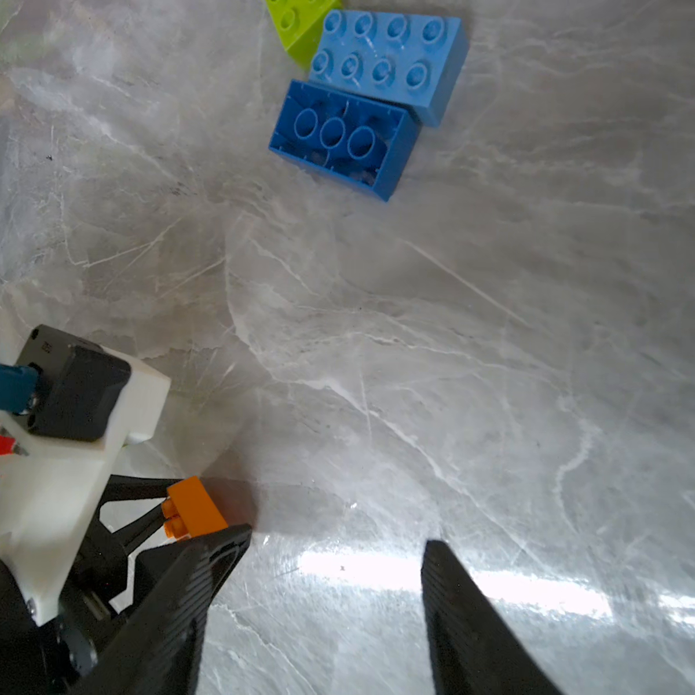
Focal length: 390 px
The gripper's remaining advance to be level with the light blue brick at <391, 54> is 13.8 centimeters.
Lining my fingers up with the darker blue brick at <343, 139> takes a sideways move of 1.6 centimeters right.
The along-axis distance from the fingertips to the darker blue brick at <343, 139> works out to 13.5 centimeters.
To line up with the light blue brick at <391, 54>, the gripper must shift right.
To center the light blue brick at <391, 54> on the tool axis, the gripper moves 3.6 centimeters right and 11.7 centimeters up.
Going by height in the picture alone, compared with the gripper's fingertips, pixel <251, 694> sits lower.
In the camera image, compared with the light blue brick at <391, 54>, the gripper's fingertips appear lower.
